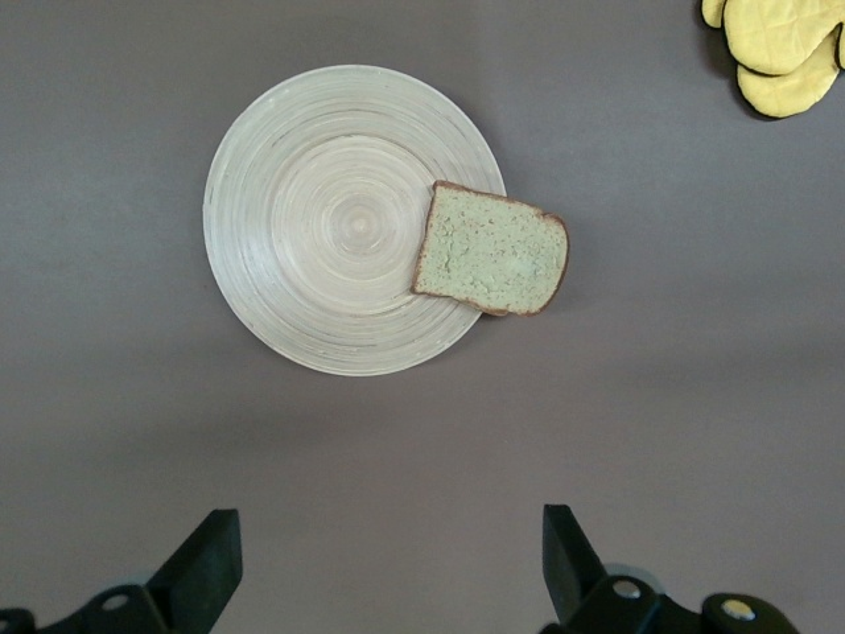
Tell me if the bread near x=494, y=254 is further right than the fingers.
Yep.

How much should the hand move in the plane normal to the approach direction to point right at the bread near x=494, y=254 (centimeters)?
right: 7.5 and up: 9.9

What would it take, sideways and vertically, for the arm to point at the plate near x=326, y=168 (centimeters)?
left: 9.3 and up: 18.9

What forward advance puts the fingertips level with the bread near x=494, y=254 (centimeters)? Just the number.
34.1

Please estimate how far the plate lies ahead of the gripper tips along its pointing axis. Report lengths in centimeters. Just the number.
37.9

